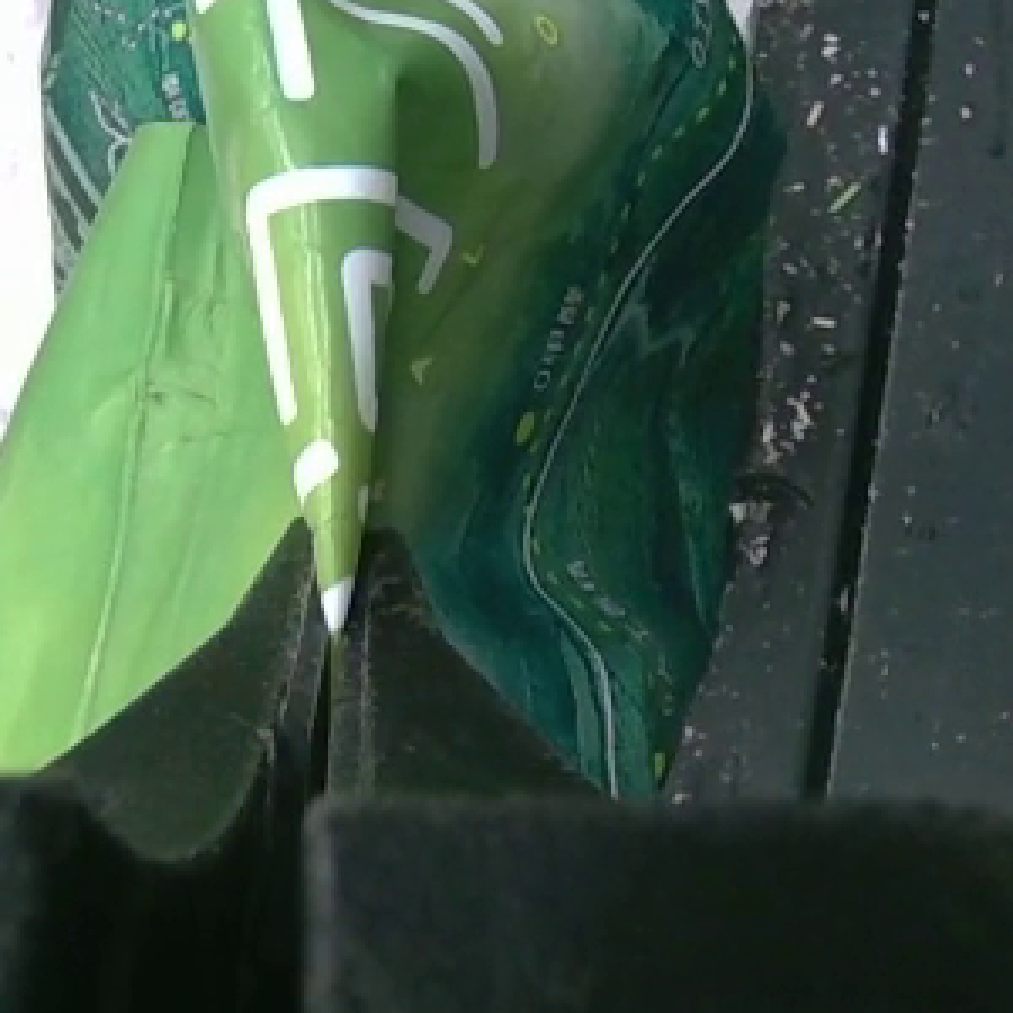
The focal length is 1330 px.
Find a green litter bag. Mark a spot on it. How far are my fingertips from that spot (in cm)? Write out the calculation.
Where the fingertips would meet: pixel (350, 558), depth ≈ 14.9 cm
Green litter bag: pixel (417, 153), depth ≈ 12.9 cm
Forward = object depth − fingertip depth = 12.9 − 14.9 = -2.0 cm
Right of the fingertips ≈ 0.7 cm
Down from the fingertips ≈ -4.2 cm
Total distance = √(forward² + right² + down²) = √((-2.0)² + 0.7² + (-4.2)²) = 4.7 cm
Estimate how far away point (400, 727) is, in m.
0.089
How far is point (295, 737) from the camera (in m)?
0.088
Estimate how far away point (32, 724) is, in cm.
17.7
